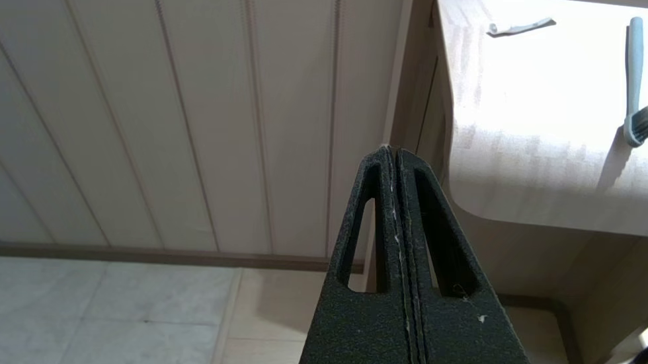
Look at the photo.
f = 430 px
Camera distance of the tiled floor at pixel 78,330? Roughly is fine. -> Depth: 105 centimetres.
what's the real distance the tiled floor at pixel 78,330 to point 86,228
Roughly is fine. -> Just about 24 centimetres.
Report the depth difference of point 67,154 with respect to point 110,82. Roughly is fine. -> Roughly 15 centimetres farther from the camera.
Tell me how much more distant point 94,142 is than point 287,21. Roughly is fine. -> My estimate is 23 centimetres.
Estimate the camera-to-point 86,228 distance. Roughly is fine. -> It's roughly 111 centimetres from the lens.
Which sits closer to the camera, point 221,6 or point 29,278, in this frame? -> Point 221,6 is closer.
